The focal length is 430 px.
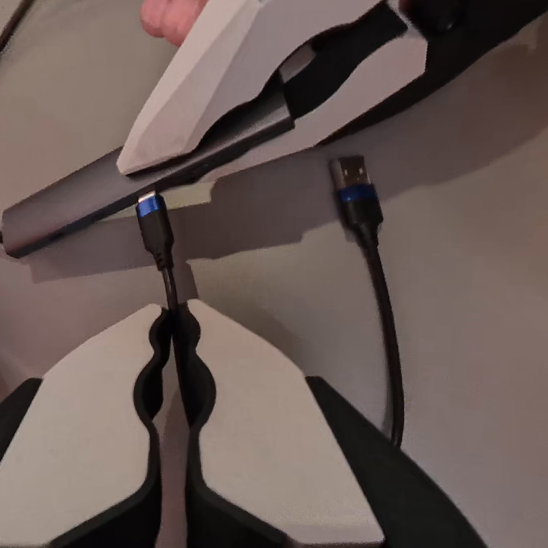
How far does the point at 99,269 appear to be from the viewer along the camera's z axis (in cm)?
18.1

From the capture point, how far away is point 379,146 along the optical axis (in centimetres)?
19.6

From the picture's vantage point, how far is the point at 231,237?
0.609ft

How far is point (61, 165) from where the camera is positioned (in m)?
0.192

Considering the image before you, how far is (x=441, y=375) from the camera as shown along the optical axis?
175 mm

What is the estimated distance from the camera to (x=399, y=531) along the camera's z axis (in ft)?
0.213

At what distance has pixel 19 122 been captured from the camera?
0.197 metres

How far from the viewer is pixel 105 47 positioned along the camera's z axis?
0.675 ft
